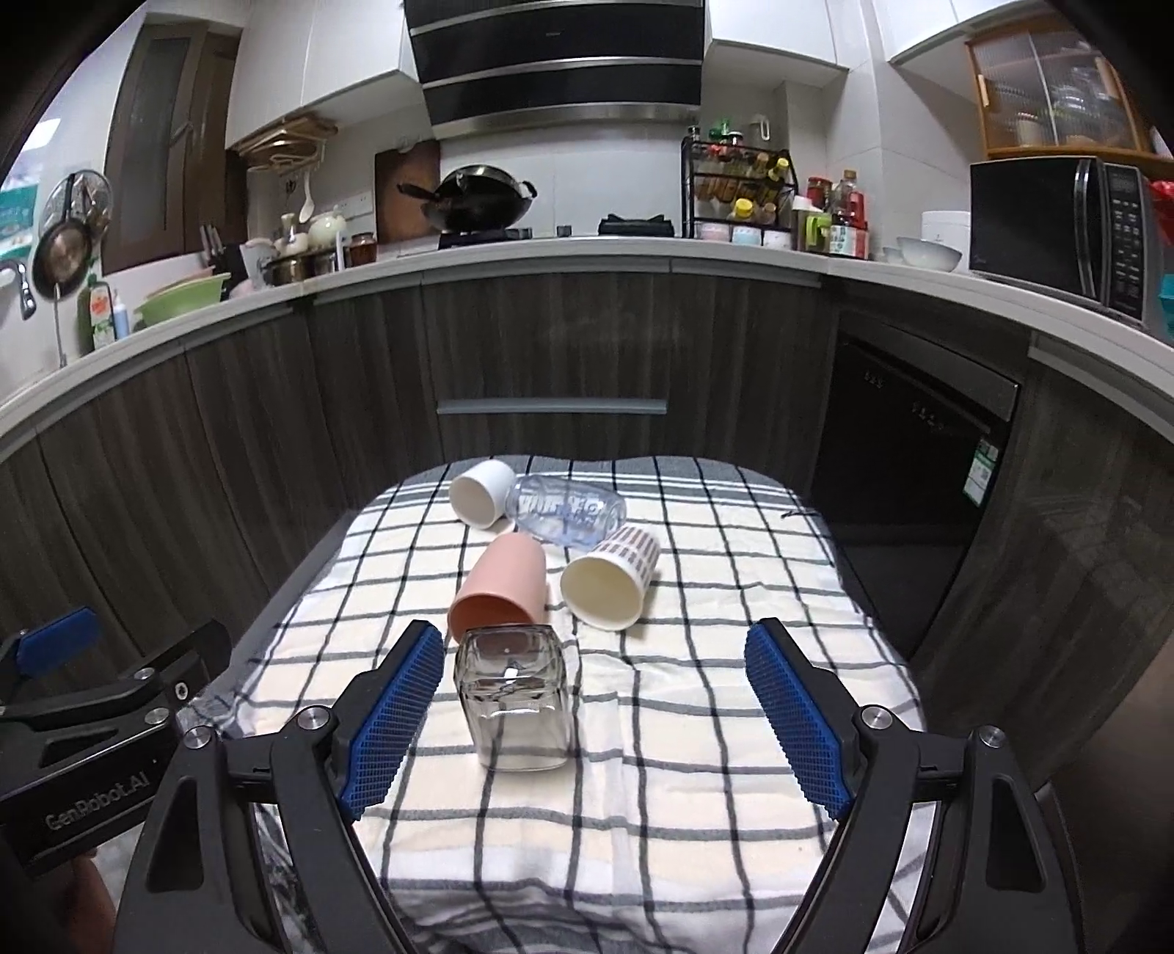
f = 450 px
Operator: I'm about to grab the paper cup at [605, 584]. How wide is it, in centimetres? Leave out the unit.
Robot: 6.6
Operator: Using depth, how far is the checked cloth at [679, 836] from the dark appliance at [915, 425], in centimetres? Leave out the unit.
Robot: 70.6
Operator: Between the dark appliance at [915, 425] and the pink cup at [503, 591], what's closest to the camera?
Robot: pink cup
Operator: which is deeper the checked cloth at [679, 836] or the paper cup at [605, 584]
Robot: paper cup
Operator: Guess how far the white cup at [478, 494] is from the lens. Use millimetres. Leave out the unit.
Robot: 500
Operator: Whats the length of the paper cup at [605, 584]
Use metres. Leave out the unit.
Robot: 0.095
